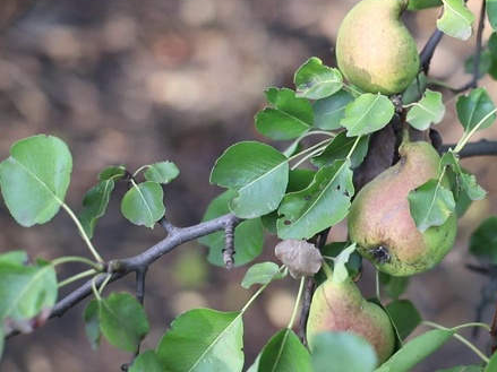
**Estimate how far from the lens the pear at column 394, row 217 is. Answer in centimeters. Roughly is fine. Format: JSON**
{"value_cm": 70}

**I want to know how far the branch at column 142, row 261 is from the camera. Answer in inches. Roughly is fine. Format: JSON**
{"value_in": 28}

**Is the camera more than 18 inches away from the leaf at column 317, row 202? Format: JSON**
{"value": true}

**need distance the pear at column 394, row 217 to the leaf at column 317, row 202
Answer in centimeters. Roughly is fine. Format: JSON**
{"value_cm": 5}

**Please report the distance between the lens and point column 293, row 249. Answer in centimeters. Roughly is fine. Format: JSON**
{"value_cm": 71}

